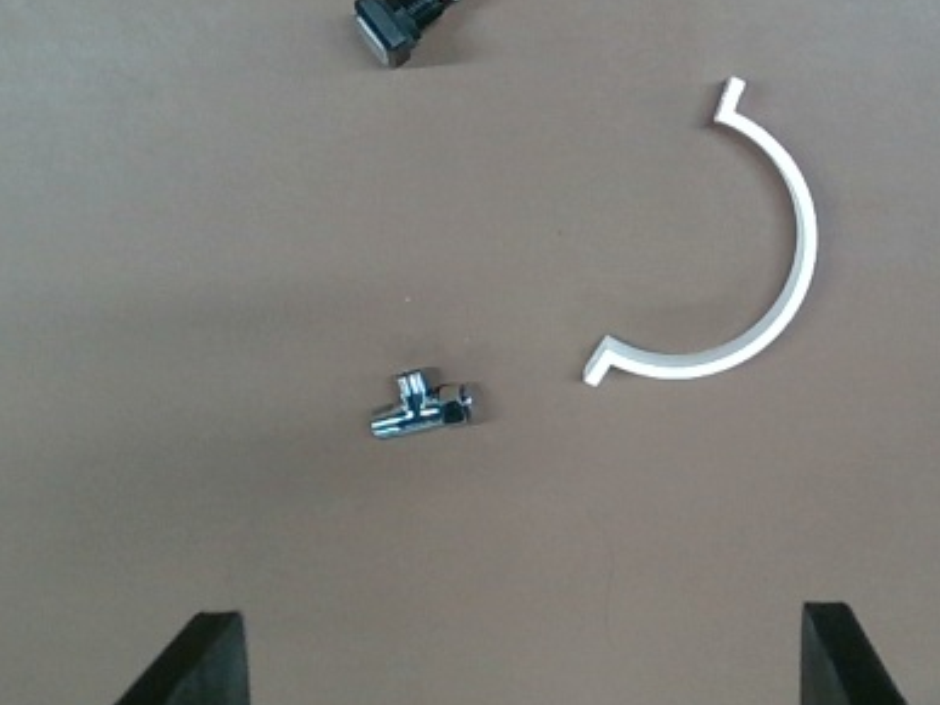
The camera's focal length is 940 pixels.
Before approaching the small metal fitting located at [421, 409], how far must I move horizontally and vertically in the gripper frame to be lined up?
Left: 0.090 m, down: 0.054 m
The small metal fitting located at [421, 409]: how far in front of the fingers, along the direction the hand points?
0.394 m
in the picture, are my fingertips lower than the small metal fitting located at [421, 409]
Yes
